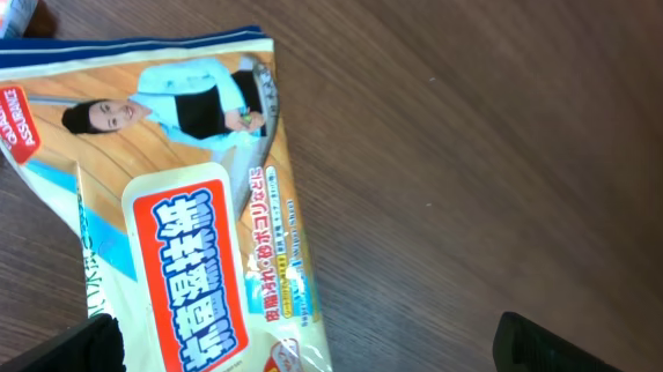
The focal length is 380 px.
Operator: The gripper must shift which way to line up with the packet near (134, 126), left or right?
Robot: left
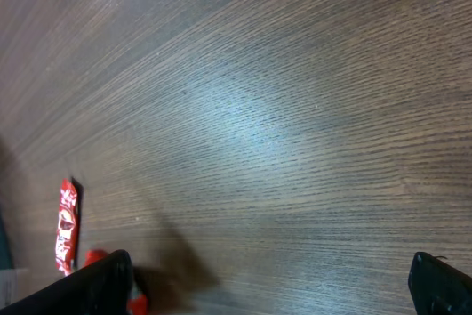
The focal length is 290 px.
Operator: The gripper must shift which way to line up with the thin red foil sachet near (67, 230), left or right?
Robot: left
